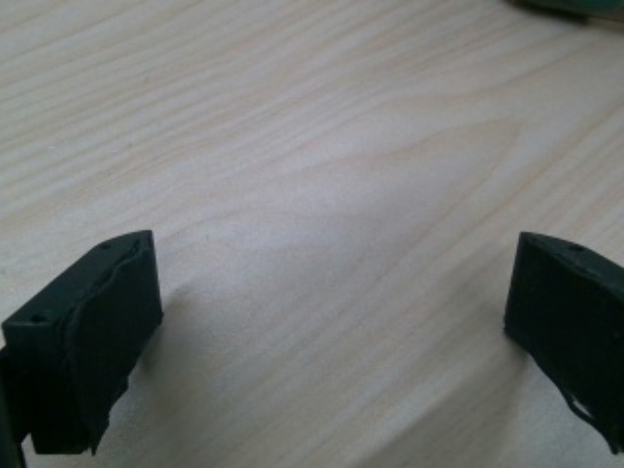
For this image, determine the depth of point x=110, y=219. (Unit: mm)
About 112 mm.
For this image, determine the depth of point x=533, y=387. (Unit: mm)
About 96 mm.
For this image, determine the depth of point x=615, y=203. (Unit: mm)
About 119 mm.
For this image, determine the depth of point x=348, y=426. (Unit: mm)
About 91 mm.
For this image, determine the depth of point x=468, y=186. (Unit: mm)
About 120 mm.
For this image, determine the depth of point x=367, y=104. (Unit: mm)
About 134 mm.
